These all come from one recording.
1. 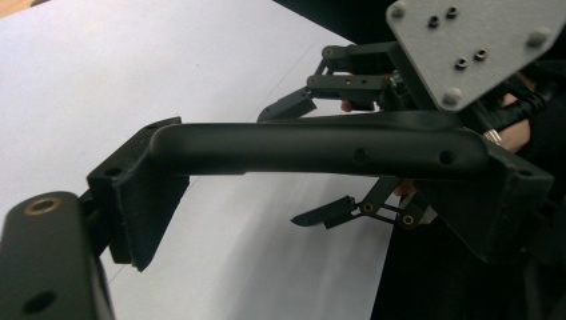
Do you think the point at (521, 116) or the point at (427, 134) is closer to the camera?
The point at (427, 134)
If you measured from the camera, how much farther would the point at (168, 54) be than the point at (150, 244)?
Approximately 29.0 cm
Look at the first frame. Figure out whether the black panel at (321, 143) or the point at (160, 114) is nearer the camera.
The black panel at (321, 143)
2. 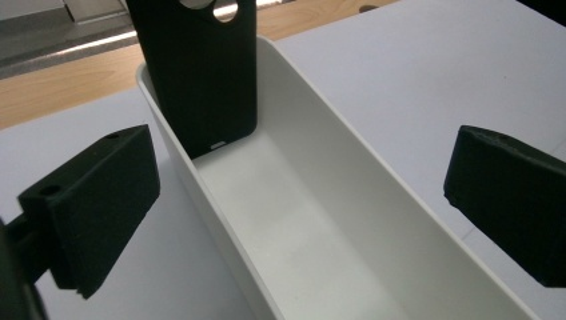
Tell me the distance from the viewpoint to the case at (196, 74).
Approximately 20.2 cm
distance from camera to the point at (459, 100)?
Approximately 34.8 cm
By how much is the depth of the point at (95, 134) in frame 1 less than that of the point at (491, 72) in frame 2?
10.6 cm
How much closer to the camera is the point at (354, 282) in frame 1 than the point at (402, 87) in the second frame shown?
7.9 cm
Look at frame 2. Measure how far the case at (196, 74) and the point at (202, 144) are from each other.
Approximately 6.7 cm
